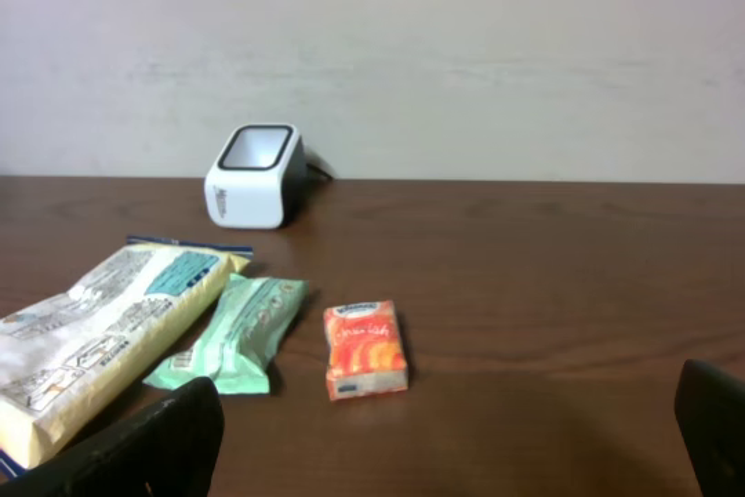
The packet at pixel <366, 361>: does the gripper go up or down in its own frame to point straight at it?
In gripper coordinates, pointing straight at the packet at pixel <366, 361> requires the gripper to move down.
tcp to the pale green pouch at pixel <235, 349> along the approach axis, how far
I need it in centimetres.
16.5 centimetres in the pointing direction.
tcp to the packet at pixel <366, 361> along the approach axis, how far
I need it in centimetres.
16.1 centimetres in the pointing direction.
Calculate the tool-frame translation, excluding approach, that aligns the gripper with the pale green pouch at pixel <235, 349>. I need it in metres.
Shift 0.133 metres to the left and 0.112 metres down.
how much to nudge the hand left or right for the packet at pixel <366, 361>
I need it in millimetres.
About 47 millimetres to the left.
